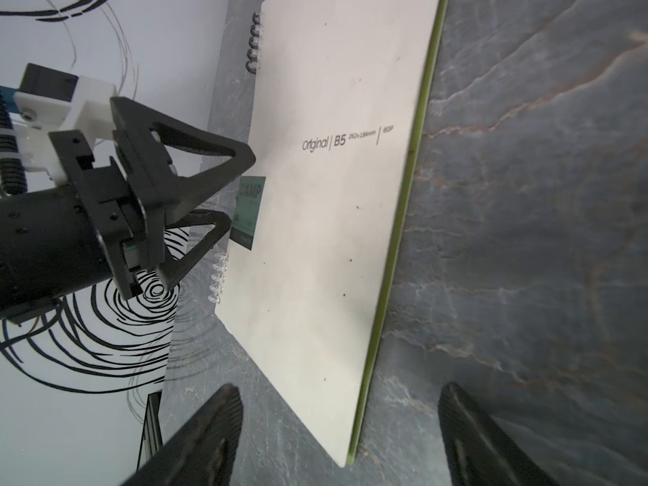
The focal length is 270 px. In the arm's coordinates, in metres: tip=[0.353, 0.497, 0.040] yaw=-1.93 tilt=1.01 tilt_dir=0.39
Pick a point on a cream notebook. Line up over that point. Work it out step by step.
Cream notebook: at (320, 203)
Where the gripper would land: (394, 381)
Offset right in the image ≈ -0.043 m
Offset up in the image ≈ 0.082 m
Image right, in the arm's axes = (cos(yaw), sin(yaw)) = (cos(-1.93), sin(-1.93)) = (-0.352, -0.936)
Image up, in the arm's axes = (-sin(yaw), cos(yaw)) = (0.936, -0.352)
Move = offset right · image right + offset up · image up = -0.043 · (-0.352, -0.936) + 0.082 · (0.936, -0.352) = (0.092, 0.011) m
Target = tip + move = (0.353, 0.497) + (0.092, 0.011) = (0.445, 0.508) m
Distance to move = √(0.092² + 0.011²) = 0.093 m
Lined up to begin with (within 0.02 m)? 0.093 ≥ 0.02, so no
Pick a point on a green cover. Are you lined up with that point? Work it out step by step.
Green cover: at (418, 127)
Where the gripper would land: (394, 381)
Offset right in the image ≈ 0.021 m
Offset up in the image ≈ 0.099 m
Image right, in the arm's axes = (cos(yaw), sin(yaw)) = (cos(-1.93), sin(-1.93)) = (-0.352, -0.936)
Image up, in the arm's axes = (-sin(yaw), cos(yaw)) = (0.936, -0.352)
Move = offset right · image right + offset up · image up = 0.021 · (-0.352, -0.936) + 0.099 · (0.936, -0.352) = (0.085, -0.055) m
Target = tip + move = (0.353, 0.497) + (0.085, -0.055) = (0.438, 0.442) m
Distance to move = √(0.085² + (-0.055)²) = 0.101 m
Lined up (within 0.02 m)? 0.101 ≥ 0.02, so no
